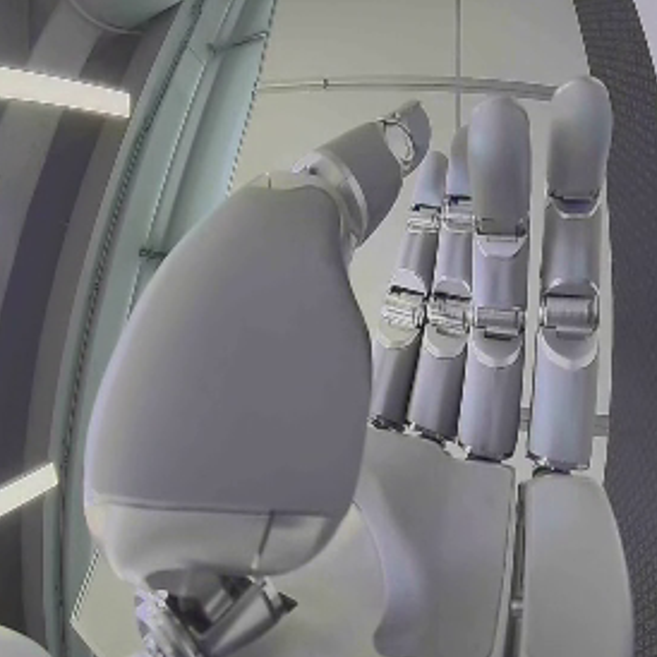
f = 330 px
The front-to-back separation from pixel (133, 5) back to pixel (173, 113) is 430 mm.
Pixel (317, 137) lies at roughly 1011 mm from the camera.
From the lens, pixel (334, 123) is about 989 mm away.
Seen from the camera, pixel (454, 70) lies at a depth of 831 mm.
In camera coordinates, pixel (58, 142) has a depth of 1226 mm.
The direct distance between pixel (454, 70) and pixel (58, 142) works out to 1858 mm.
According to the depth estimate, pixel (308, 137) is 1030 mm from the camera.
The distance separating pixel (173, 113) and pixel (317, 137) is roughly 1147 mm.
